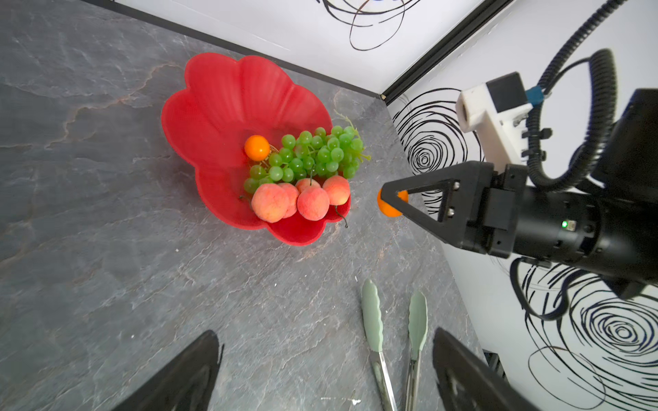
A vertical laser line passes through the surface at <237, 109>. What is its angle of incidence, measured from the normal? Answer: 36 deg.
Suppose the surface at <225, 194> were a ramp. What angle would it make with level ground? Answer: 42 deg.
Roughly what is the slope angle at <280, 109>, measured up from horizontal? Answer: 46 deg.
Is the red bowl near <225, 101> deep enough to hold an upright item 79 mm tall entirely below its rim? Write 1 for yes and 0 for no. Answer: 0
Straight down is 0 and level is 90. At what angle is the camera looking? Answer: 45 deg.
